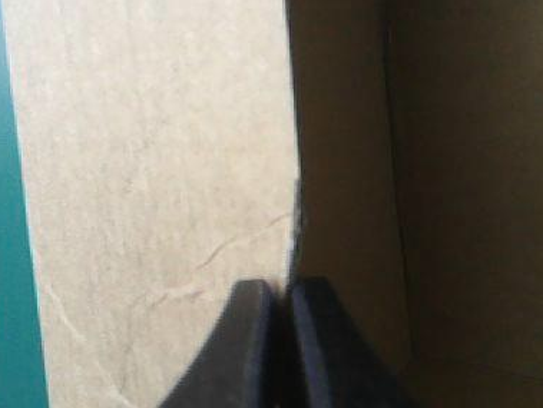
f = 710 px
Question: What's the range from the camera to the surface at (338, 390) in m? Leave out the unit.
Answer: 0.084

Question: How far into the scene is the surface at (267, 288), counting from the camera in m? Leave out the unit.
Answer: 0.114

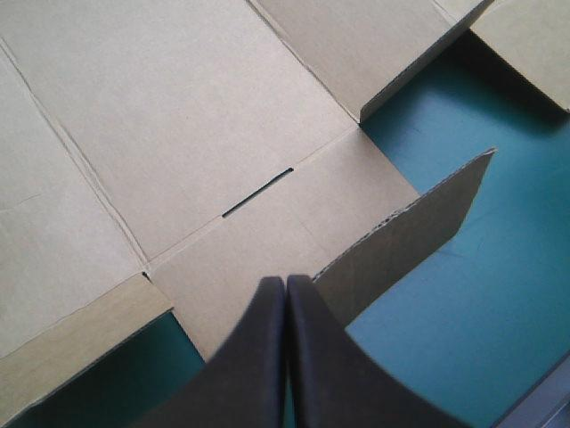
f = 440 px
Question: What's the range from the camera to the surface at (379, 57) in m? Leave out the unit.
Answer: 0.345

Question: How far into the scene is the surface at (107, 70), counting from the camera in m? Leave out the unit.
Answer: 0.332

